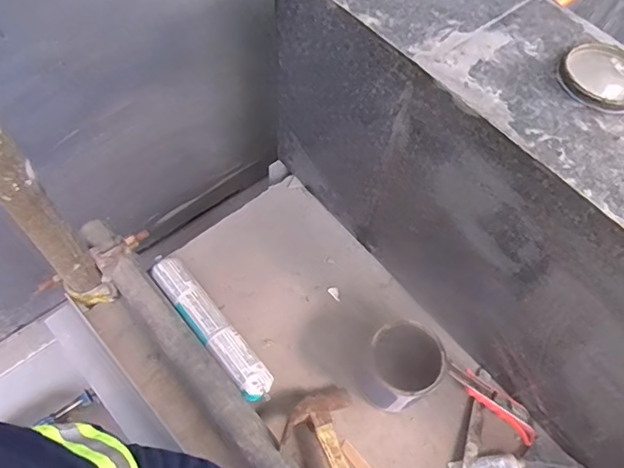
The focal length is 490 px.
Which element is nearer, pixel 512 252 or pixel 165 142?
pixel 512 252

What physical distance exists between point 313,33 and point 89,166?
545 mm

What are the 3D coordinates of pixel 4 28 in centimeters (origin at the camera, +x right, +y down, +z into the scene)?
(-41.1, -27.4, 66.1)

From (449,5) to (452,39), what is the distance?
55 millimetres

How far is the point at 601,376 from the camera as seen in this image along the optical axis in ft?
1.822

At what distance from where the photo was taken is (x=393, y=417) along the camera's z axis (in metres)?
0.737

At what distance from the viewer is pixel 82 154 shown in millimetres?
906

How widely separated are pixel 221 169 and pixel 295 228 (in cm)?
43.6

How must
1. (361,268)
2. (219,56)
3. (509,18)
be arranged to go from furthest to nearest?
1. (219,56)
2. (361,268)
3. (509,18)

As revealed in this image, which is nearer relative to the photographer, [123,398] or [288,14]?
[288,14]

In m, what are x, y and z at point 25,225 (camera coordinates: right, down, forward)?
(-0.341, -0.010, 0.589)

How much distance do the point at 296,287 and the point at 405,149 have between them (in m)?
0.329

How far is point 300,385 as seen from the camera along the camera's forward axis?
0.762m

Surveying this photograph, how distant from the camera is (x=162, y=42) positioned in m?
0.860

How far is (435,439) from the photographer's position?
720 millimetres

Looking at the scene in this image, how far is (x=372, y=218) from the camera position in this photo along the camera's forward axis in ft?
2.538

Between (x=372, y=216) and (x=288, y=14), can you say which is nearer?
(x=288, y=14)

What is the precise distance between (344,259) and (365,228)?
0.235ft

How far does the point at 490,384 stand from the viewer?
0.740 meters

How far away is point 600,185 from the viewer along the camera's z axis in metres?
0.439

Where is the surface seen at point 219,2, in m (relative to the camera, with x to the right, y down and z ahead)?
(-0.161, -0.402, 0.858)

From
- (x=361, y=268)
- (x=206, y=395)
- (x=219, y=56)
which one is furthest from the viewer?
(x=219, y=56)

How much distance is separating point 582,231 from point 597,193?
0.041m
